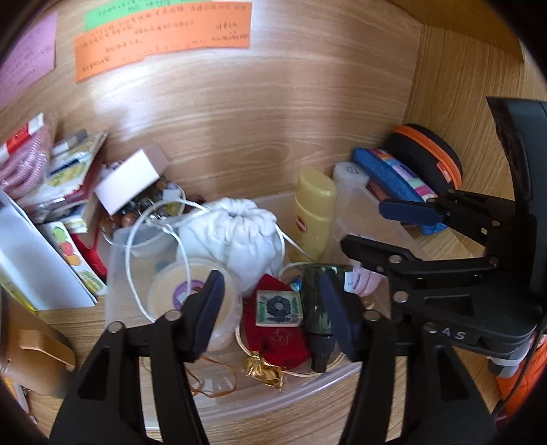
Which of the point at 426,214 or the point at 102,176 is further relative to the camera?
the point at 102,176

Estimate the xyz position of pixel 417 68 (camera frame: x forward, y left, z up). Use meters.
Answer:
(0.243, -0.273, 0.288)

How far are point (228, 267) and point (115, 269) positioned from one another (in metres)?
0.096

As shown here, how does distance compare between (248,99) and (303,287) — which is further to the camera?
(248,99)

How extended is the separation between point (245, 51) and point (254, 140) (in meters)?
0.122

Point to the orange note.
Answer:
(164, 41)

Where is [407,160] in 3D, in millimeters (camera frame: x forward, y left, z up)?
(289, -224, 102)

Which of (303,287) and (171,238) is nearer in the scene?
(303,287)

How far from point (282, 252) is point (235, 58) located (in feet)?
0.715

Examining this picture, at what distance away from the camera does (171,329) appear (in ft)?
0.215

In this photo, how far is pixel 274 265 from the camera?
168 millimetres

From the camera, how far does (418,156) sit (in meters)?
0.265

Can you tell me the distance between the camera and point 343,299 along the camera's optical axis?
88mm

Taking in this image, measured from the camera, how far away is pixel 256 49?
0.604 feet

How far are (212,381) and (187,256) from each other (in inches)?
4.44

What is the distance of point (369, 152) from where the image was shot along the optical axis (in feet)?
1.043

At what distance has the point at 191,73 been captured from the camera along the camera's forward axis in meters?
0.178

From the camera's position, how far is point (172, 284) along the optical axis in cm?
13.3
